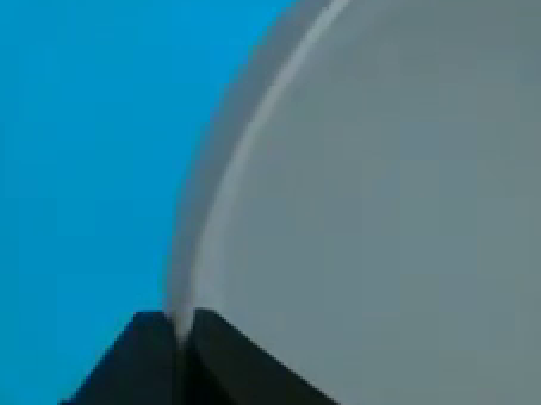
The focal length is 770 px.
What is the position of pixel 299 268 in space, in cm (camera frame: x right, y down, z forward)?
(0.4, 1.2, 15.0)

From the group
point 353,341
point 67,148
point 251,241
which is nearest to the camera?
point 251,241

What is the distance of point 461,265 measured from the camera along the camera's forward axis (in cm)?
16.8

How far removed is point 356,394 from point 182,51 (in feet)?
0.539

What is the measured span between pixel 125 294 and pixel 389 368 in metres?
0.140

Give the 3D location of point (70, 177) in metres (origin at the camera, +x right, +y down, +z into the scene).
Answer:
(-0.073, -0.009, 0.271)

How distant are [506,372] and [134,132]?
0.514ft

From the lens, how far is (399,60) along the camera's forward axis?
0.150 meters

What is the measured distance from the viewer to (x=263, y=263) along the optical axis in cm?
14.4

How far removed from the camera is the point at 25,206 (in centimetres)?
26.4

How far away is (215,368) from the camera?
85mm

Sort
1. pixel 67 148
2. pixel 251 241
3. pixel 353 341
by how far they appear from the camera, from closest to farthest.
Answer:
pixel 251 241, pixel 353 341, pixel 67 148

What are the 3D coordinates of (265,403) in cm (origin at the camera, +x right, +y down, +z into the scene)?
(-0.1, 2.0, 7.7)

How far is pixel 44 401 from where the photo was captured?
0.264 metres

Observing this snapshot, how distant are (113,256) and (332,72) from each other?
0.530 ft

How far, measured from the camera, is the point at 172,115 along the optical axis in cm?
28.8

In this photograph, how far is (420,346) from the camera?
0.168 metres

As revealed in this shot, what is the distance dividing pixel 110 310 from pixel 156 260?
1.00 inches

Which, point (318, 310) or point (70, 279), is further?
point (70, 279)

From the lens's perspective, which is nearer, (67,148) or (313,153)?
(313,153)

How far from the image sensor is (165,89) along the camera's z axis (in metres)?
0.286

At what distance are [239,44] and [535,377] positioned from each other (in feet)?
0.547
